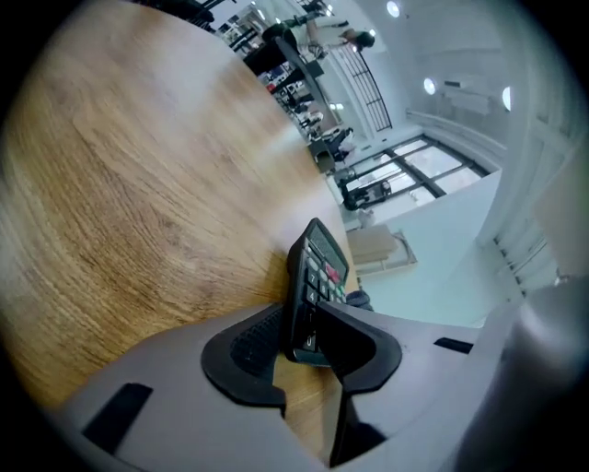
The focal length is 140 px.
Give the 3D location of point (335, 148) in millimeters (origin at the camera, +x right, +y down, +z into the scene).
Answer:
(761, -1761, 2557)

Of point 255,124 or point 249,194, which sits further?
point 255,124

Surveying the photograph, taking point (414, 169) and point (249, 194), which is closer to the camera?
point (249, 194)

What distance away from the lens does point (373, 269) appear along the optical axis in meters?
2.113

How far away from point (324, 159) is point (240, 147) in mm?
584

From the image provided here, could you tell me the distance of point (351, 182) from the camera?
4.487 m

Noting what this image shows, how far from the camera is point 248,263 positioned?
0.100m

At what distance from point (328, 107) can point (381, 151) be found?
9.225 feet

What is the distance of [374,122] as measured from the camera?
4.439m

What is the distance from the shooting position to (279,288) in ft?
0.389

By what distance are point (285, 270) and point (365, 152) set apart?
20.044 ft

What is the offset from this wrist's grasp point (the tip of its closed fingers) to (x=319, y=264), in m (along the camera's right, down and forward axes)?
(0.013, -0.025, 0.023)

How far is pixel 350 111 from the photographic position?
444.8cm

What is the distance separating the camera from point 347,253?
0.469 metres

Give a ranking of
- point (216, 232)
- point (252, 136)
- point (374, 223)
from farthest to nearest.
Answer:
1. point (374, 223)
2. point (252, 136)
3. point (216, 232)

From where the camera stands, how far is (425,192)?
273.6 centimetres

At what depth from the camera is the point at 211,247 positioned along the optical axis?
7.8 centimetres

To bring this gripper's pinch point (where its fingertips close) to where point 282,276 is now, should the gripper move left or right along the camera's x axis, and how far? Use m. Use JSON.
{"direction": "left", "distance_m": 0.022}

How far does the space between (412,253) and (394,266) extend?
428 mm

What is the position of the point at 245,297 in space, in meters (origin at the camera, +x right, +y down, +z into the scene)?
(-0.035, 0.042, 0.086)

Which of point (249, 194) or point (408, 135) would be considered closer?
point (249, 194)

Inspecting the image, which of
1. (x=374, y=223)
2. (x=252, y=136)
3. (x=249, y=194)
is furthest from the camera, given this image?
(x=374, y=223)

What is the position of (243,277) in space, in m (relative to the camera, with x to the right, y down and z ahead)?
(-0.038, 0.029, 0.091)

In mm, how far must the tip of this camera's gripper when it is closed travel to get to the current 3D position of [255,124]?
285

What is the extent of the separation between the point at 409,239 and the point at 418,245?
20.9cm

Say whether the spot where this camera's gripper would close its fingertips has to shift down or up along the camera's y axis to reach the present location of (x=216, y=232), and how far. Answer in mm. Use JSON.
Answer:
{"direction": "up", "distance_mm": 55}

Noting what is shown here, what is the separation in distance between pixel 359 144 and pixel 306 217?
653.5 centimetres
